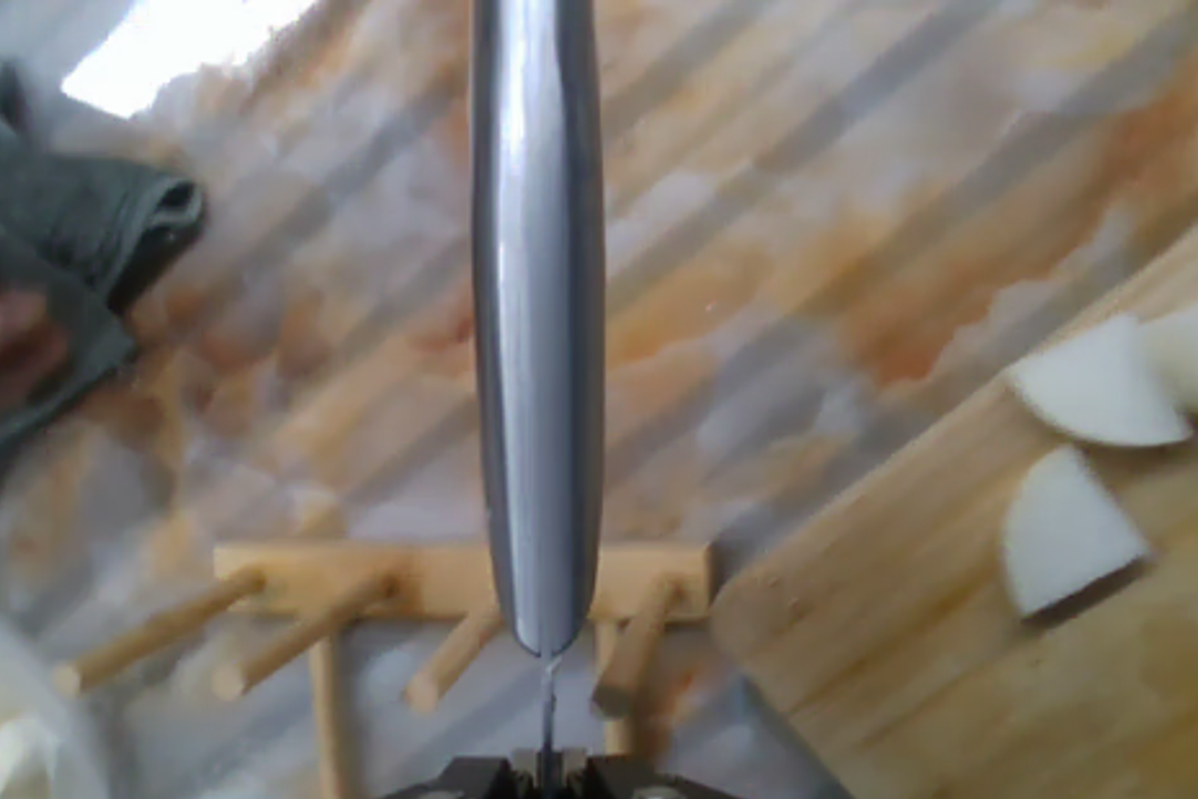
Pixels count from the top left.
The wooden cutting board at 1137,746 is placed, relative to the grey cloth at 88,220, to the right in this shot.
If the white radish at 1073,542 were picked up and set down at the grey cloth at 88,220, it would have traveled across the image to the left.
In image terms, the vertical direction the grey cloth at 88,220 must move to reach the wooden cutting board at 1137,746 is down.
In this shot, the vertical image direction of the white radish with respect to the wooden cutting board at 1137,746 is up.
